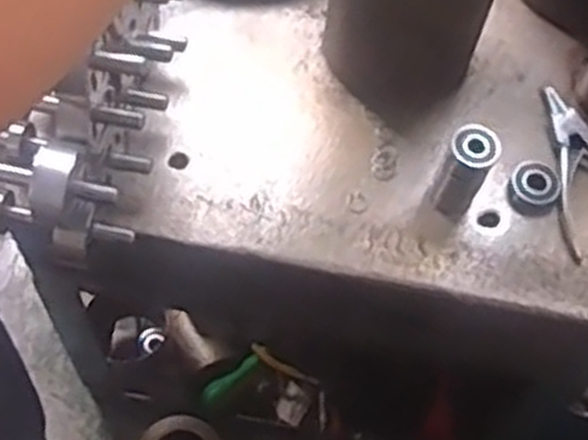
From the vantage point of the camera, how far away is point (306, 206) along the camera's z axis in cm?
62.8

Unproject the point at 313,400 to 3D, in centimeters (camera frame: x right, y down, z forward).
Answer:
(2.1, 20.4, 98.3)

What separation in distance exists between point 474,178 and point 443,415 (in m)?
0.42

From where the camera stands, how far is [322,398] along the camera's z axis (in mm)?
978

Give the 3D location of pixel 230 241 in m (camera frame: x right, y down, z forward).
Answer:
(-0.045, 0.015, 0.617)

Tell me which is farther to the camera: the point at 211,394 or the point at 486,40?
the point at 211,394

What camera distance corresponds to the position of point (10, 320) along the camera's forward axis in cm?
103.2

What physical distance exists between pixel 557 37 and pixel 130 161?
1.172 feet

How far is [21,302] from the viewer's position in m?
1.04

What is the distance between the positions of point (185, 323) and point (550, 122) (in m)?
0.45

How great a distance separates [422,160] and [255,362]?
0.41m

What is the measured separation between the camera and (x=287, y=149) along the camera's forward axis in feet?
2.14

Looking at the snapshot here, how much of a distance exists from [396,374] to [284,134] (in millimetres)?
402

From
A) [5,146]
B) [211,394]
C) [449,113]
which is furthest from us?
[211,394]

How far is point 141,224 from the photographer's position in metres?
0.61

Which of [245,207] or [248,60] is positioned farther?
[248,60]

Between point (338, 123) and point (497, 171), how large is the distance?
0.12m

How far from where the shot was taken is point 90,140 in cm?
54.7

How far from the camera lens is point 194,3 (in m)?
0.71

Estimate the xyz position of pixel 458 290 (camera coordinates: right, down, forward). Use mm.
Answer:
(113, 49, 609)

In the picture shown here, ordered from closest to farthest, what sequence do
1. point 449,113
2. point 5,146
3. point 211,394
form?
point 5,146 < point 449,113 < point 211,394

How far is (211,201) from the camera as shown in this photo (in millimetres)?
627
